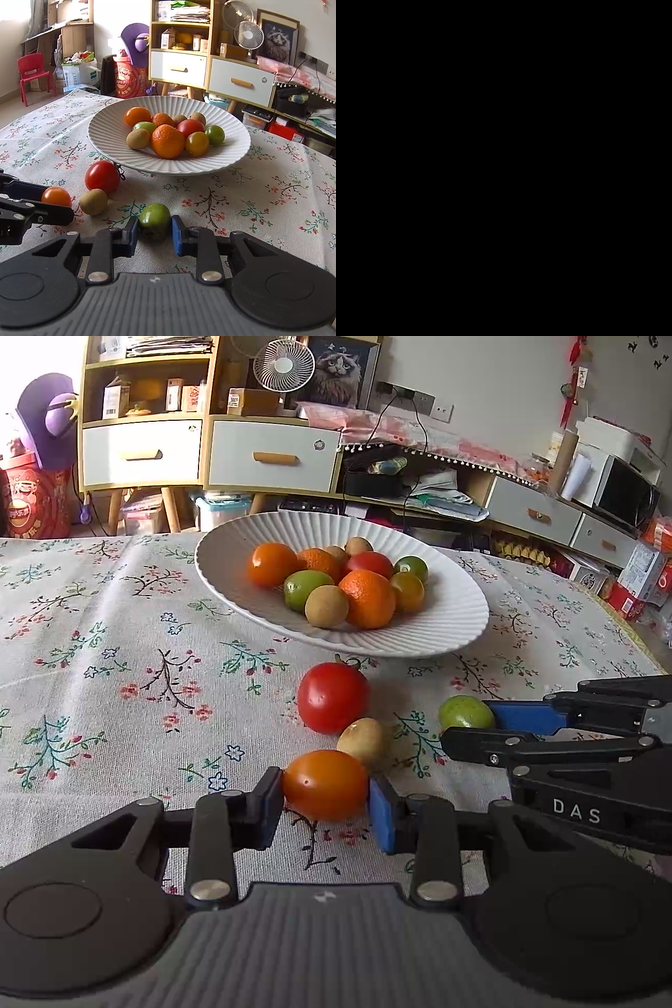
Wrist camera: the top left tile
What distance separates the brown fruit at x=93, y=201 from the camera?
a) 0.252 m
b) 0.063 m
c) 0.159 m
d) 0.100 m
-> c)
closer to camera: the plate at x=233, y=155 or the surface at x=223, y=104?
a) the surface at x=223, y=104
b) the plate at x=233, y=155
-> b)
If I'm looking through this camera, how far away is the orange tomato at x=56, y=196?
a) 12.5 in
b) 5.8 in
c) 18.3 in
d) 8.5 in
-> b)
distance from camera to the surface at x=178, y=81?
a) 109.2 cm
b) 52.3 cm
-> a)
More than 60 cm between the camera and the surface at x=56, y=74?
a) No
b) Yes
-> b)
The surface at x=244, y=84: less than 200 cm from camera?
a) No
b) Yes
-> b)
